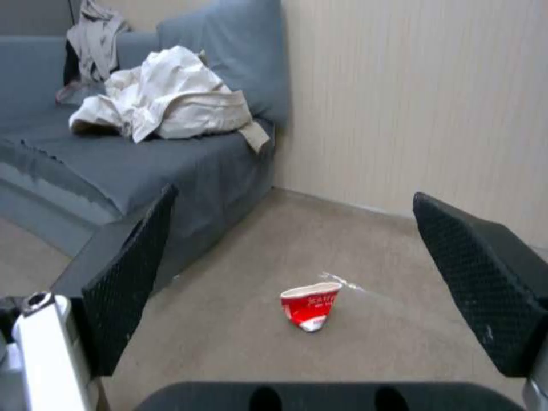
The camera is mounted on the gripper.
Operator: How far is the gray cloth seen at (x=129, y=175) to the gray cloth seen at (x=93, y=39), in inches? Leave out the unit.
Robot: 43.8
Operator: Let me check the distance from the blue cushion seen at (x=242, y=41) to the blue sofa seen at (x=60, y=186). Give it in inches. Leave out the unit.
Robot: 28.2
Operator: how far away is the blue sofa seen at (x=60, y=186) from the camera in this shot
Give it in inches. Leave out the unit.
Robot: 31.3
